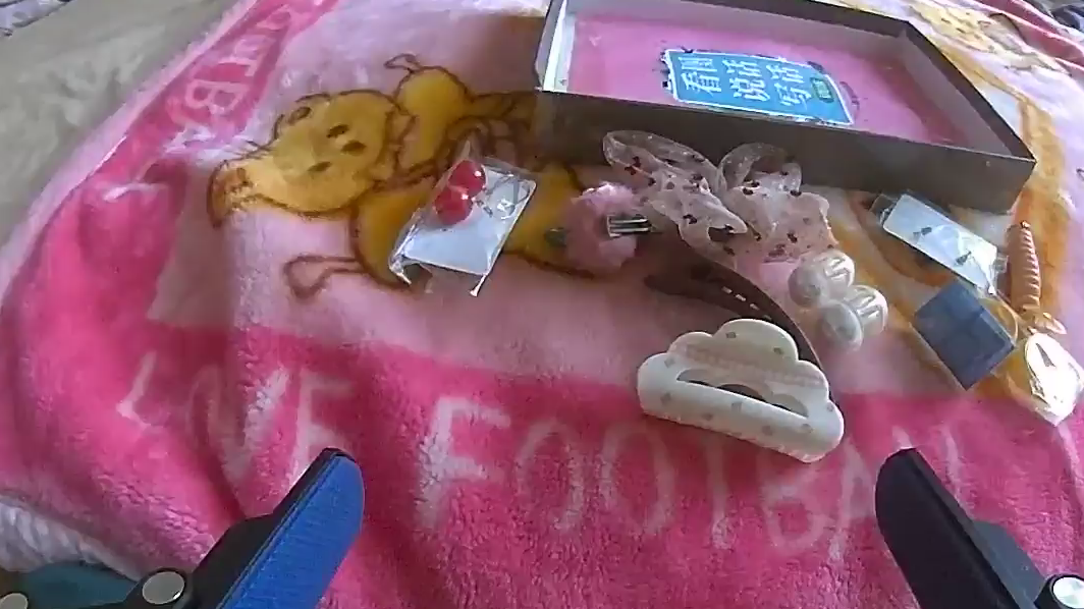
1. In a 1x2 grid whose cells are indexed by increasing x, which cell contains the cloud clip, column 0 or column 1?
column 1
2. Is the claim 'the cloud clip is not on the right side of the photo' correct?
no
